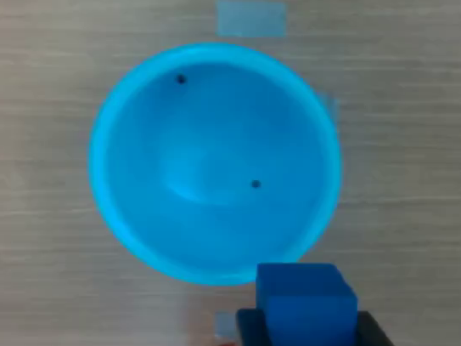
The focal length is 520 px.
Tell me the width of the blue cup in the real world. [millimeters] I'd estimate 99 millimetres.
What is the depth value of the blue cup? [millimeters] 273 millimetres, roughly.
